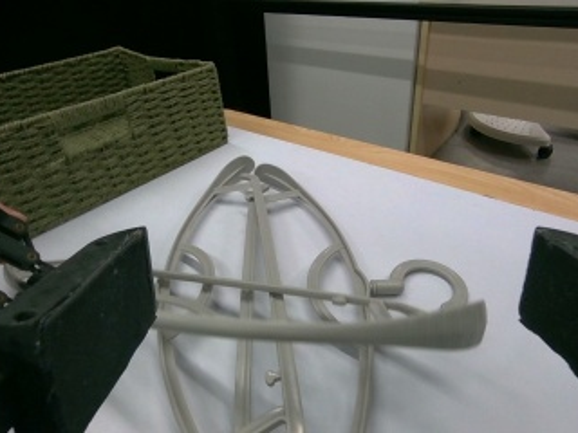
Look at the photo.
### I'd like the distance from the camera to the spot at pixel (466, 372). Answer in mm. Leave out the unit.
265

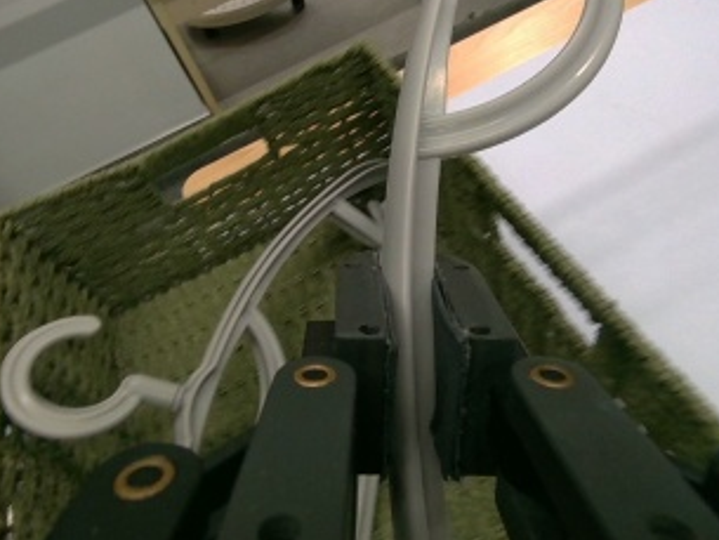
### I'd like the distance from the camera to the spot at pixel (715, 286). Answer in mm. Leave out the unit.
309

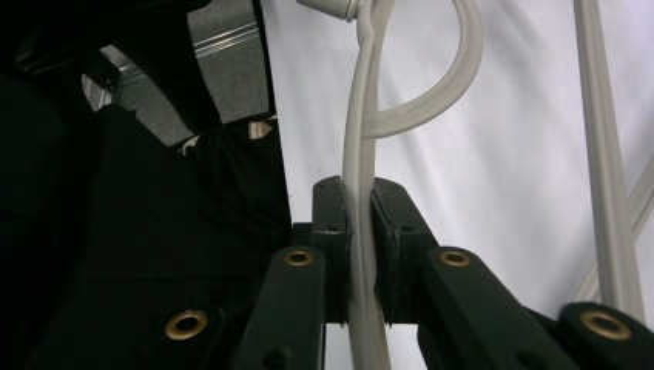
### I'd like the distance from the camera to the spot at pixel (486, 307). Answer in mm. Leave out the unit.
56

